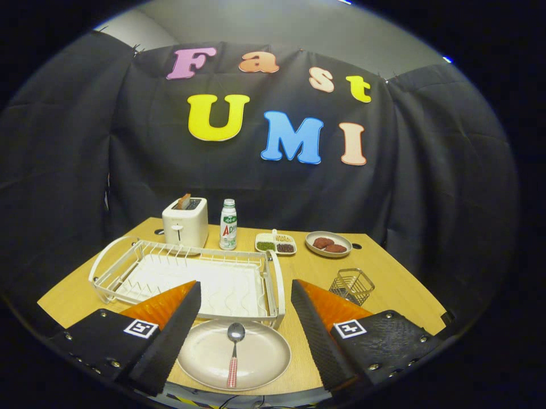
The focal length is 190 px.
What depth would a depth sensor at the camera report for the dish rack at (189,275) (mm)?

433 millimetres

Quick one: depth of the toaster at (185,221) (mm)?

499 millimetres

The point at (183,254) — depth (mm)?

526 millimetres

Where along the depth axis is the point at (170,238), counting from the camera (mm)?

506 millimetres

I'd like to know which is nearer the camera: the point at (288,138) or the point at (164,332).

the point at (164,332)

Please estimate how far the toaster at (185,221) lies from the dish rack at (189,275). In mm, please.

181 millimetres

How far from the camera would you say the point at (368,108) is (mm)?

971 millimetres

